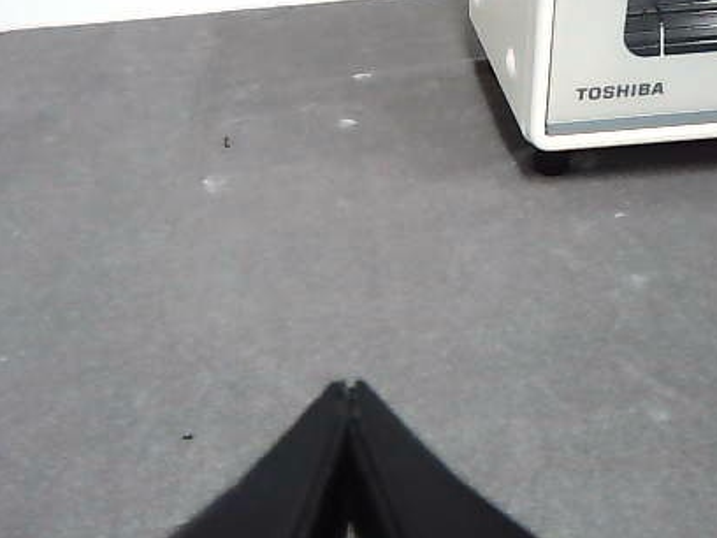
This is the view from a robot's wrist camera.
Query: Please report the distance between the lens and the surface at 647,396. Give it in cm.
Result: 28.7cm.
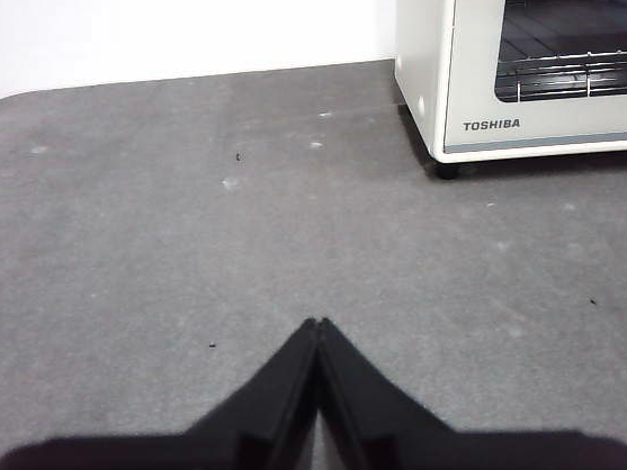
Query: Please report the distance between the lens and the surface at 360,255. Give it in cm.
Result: 34.2cm.
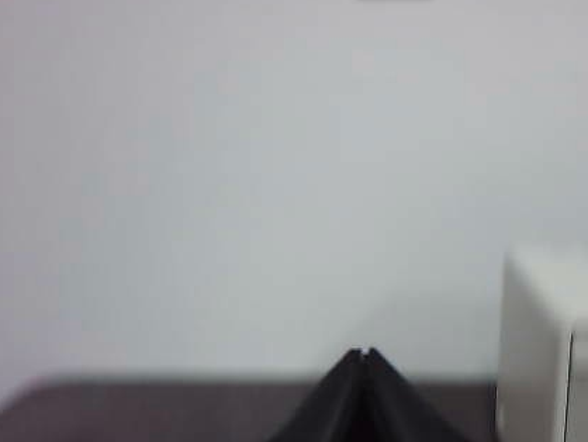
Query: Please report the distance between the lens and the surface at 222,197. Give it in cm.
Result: 74.1cm.
